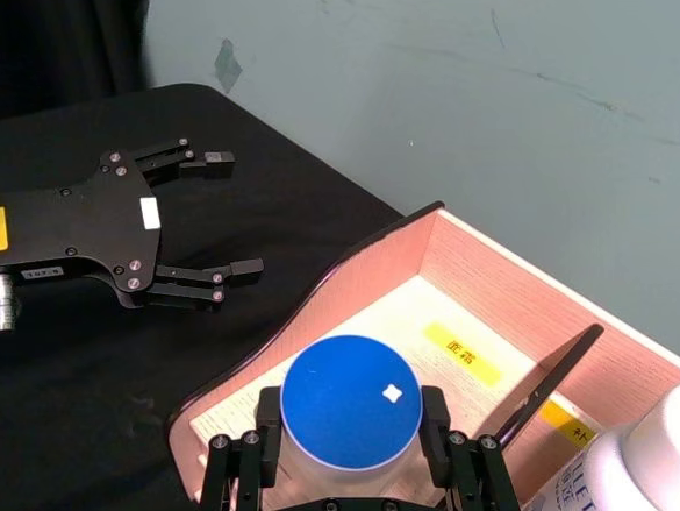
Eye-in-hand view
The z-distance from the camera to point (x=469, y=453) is six inches.
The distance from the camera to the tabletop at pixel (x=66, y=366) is thirteen inches.
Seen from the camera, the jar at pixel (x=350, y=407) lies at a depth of six inches.
